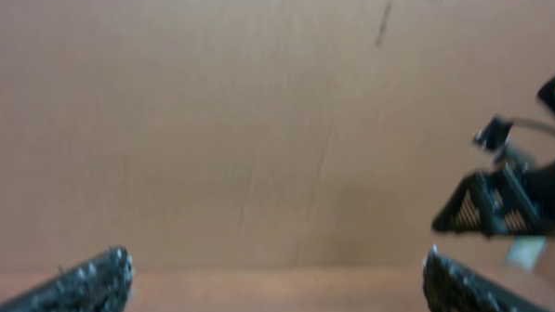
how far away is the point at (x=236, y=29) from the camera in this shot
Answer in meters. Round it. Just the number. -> 0.51
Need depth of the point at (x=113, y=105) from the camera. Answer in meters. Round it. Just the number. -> 0.51
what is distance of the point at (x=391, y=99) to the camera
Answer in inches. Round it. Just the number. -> 24
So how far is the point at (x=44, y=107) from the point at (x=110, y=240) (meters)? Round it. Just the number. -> 0.26
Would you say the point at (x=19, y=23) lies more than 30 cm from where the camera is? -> yes
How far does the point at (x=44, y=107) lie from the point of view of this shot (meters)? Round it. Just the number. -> 0.48
